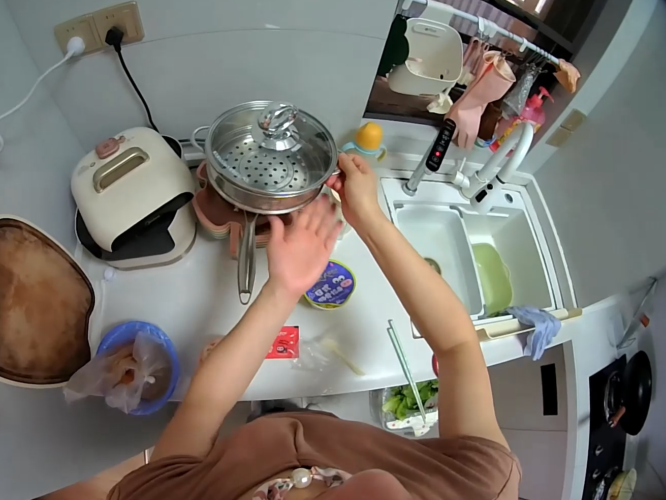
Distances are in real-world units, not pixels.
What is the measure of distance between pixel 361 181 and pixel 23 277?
1.848 ft

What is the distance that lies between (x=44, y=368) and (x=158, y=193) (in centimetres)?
38.6

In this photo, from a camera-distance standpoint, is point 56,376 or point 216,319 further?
point 216,319

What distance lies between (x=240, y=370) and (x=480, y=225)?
124.3 centimetres

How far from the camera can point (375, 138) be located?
69.2cm

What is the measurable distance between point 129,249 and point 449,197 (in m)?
0.846

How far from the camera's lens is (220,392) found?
362 millimetres

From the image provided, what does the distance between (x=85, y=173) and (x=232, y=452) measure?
1.858ft

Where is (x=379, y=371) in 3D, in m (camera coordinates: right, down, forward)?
(0.108, 0.259, 0.637)

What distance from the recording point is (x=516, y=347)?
0.732 metres

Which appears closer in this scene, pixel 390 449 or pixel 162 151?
pixel 390 449

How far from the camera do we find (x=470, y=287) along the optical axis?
0.853m

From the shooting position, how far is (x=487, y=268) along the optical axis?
3.309 feet

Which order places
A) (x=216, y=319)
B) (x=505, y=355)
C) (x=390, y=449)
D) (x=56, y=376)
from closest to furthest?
(x=390, y=449) < (x=56, y=376) < (x=216, y=319) < (x=505, y=355)

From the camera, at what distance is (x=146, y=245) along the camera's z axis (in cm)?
51.0

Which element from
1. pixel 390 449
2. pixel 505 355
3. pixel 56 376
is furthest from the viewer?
pixel 505 355

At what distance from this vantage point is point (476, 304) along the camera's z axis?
81.6 centimetres

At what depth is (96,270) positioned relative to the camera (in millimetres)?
570

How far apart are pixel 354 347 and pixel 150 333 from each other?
16.49 inches

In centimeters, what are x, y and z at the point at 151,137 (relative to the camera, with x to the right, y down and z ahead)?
(-35.7, -23.8, 53.0)

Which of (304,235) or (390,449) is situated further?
(304,235)

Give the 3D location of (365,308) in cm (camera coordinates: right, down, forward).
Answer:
(7.5, 13.0, 69.0)

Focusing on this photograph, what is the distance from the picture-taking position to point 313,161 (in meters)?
0.508
